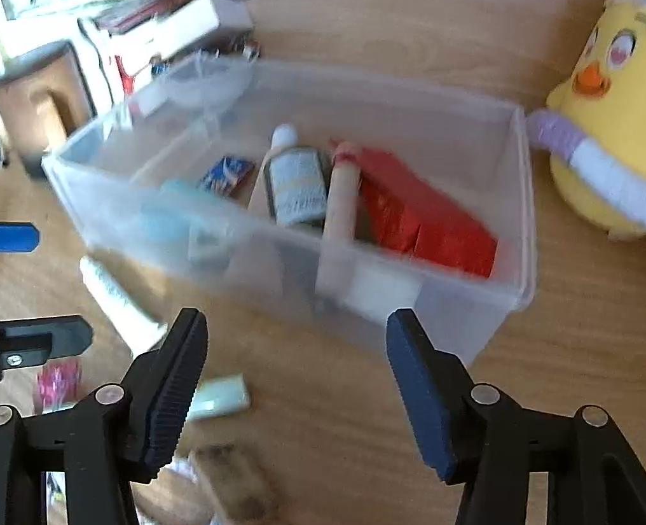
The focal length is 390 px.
Operator: How far is the red box at (421, 212) from me, looking through this camera?
Robot: approx. 18 centimeters
Operator: Find the real distance, not the image one, between the red box at (421, 212) and the small bottle at (298, 181).
Robot: approx. 7 centimeters
Operator: Pixel (248, 41) further away than the small bottle at (298, 181)? Yes or no?
Robot: yes
Operator: Can you see whether pixel (367, 133) or pixel (428, 255) is farther from the camera?
Robot: pixel (367, 133)
Operator: Looking at this photo, what's the depth of pixel (67, 270)?
Robot: approx. 23 centimeters
